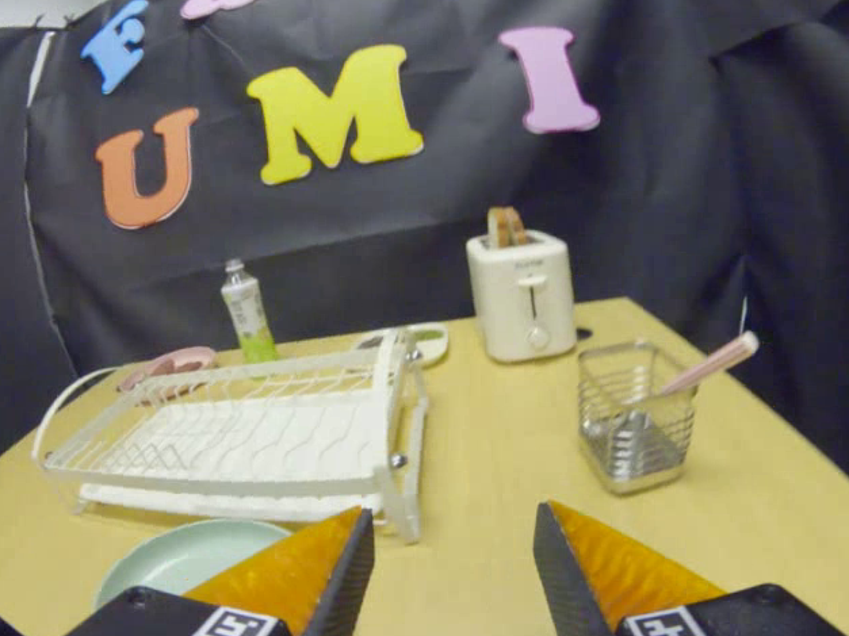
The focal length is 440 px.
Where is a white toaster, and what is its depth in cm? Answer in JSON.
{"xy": [521, 291], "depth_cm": 55.3}
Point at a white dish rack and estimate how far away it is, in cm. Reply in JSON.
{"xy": [245, 440], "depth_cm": 44.6}
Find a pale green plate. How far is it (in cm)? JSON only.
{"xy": [183, 554], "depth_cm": 25.5}
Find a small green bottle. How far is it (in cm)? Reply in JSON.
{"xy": [247, 313], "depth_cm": 63.4}
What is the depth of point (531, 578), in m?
0.246
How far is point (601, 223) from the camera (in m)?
0.880
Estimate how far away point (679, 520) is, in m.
0.272
